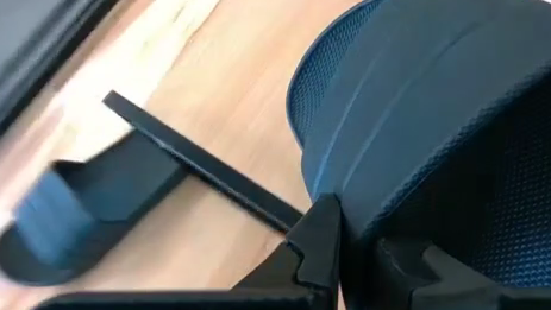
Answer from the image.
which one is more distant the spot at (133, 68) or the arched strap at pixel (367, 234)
The spot at (133, 68).
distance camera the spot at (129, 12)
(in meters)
0.539 meters.
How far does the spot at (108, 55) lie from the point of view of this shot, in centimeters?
52.0 centimeters.
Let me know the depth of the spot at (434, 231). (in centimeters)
12.5 centimeters.
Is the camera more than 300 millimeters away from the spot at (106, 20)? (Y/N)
Y.
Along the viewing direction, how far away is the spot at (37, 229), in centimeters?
38.7 centimeters.
